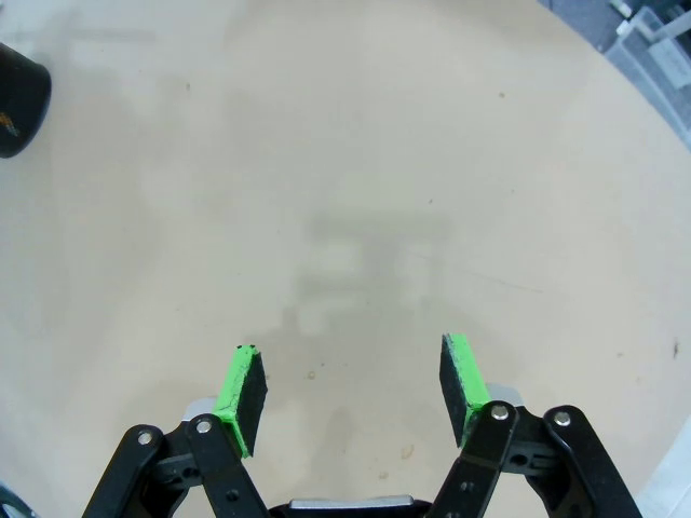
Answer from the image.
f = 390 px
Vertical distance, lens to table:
215 mm
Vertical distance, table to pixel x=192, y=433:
128 mm
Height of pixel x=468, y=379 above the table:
106 mm
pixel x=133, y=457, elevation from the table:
138 mm
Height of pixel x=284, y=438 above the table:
0 mm
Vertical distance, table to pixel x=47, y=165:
0 mm
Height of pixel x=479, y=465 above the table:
143 mm
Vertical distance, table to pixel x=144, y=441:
132 mm
